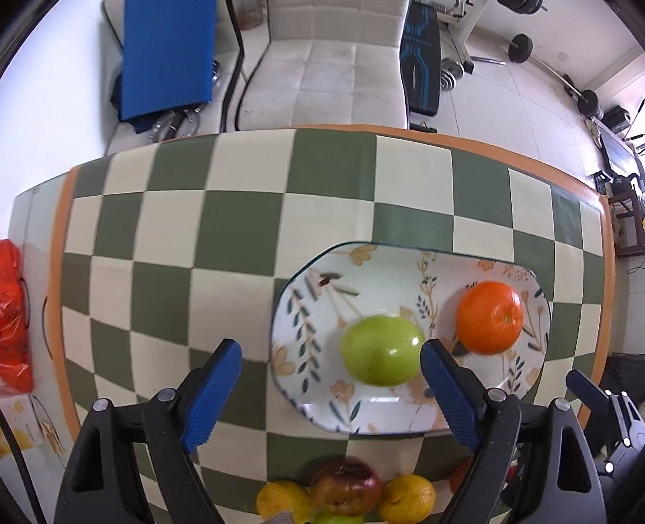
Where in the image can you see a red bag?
[8,317]

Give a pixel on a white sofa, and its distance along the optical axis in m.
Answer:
(336,81), 0.565 m

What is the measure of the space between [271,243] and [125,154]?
235 millimetres

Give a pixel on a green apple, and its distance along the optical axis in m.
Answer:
(381, 349), 0.176 m

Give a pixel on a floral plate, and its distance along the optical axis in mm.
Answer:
[315, 288], 203 mm

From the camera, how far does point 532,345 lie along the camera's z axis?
0.641 feet

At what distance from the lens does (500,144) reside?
3.315 ft

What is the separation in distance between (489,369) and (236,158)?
33.0 centimetres

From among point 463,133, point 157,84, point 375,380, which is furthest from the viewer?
point 463,133

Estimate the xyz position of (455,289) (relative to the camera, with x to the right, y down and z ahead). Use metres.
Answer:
(0.120, 0.024, 0.210)

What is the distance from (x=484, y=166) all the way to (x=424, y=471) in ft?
1.147

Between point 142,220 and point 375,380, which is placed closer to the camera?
point 375,380

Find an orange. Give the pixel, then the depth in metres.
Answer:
(489, 318), 0.165 metres

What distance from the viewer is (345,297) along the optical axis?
210 mm

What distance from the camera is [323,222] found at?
8.84 inches

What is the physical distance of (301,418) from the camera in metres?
0.210

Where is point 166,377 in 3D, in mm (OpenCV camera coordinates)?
(-162, 118, 212)

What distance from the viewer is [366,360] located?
177mm

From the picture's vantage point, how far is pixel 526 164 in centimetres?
23.6

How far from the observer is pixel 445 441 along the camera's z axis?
20.6 centimetres

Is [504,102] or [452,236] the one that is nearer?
[452,236]

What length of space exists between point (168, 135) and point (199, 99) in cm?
12.6

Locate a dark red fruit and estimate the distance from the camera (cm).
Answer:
(346, 485), 15.6 cm
